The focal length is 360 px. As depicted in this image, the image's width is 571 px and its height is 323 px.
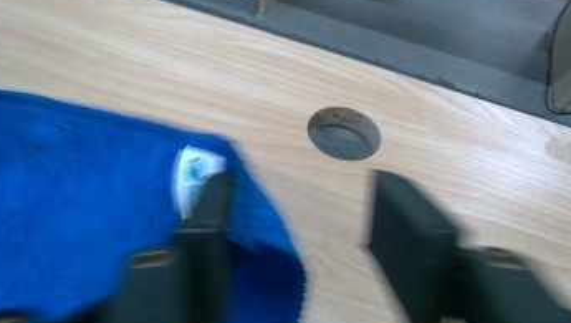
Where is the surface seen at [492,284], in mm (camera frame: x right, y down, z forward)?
(35, 21, 61)

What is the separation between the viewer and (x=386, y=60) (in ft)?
4.387

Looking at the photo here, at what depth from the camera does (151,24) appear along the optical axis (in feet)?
0.992

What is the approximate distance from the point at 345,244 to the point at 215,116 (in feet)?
0.390

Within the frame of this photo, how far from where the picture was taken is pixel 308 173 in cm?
22.0

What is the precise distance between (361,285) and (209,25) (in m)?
0.245

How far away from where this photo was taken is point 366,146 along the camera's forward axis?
0.241 meters

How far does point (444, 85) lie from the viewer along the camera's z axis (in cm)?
128.1

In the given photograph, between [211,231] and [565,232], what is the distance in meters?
0.231

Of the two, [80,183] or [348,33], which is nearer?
[80,183]

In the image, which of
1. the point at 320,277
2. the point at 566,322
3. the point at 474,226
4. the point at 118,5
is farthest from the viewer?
the point at 118,5

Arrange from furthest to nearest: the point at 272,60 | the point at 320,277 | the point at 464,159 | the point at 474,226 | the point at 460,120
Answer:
the point at 272,60 > the point at 460,120 > the point at 464,159 > the point at 474,226 > the point at 320,277

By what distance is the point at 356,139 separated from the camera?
0.244 meters

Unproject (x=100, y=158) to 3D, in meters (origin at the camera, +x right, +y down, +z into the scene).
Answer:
(-0.108, -0.002, 0.205)

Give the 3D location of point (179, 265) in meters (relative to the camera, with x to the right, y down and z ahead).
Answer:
(-0.020, 0.019, 0.065)

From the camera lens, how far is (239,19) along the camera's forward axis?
1398 millimetres

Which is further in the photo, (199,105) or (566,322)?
(199,105)

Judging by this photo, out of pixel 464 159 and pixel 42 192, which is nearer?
pixel 42 192

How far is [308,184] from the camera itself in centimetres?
21.4

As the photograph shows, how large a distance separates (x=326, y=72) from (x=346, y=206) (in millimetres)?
124

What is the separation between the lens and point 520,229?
212 mm

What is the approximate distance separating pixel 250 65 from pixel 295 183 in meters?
0.115
